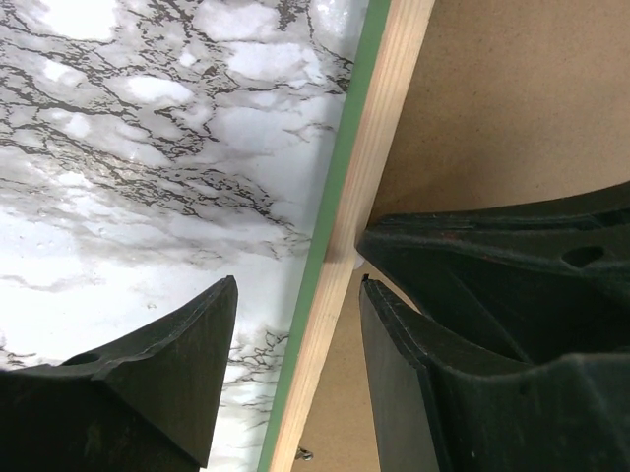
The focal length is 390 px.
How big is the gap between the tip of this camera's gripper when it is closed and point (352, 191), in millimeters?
43

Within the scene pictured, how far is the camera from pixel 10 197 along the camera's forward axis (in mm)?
137

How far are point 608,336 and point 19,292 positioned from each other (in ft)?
0.678

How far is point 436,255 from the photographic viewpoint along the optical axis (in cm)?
13.5

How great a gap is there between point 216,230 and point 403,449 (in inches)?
4.43

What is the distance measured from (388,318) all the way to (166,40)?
4.40 inches

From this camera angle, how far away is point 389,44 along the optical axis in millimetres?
127

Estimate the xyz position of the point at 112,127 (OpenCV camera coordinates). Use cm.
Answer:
(-7.2, -4.0, 13.4)

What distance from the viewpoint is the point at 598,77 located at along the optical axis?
0.160 meters

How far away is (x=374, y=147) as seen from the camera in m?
0.144

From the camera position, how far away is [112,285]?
0.165 meters

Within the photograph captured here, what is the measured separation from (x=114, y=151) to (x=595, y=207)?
0.520ft

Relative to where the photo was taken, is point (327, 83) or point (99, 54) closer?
point (99, 54)

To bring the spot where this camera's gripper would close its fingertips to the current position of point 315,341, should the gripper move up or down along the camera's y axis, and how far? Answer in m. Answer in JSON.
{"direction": "down", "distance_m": 0.030}

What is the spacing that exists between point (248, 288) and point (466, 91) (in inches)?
4.97

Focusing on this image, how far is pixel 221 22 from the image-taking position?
12.6 cm

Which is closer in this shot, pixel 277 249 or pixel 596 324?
pixel 596 324

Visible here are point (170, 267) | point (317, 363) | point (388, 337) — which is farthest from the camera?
point (317, 363)

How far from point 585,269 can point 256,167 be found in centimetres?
11.5

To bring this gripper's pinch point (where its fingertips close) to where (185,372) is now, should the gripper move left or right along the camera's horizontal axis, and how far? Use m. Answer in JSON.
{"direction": "left", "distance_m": 0.025}

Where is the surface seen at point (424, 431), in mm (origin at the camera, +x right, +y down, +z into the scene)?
(19, 34, 69)

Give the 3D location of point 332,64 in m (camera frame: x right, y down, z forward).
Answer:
(0.005, -0.065, 0.142)

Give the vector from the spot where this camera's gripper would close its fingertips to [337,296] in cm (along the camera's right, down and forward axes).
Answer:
(1.5, 0.7, 2.8)

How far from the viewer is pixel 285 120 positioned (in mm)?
148

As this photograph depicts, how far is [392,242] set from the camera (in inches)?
5.74

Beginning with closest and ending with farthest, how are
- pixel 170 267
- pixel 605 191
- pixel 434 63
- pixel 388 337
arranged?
pixel 388 337
pixel 605 191
pixel 434 63
pixel 170 267
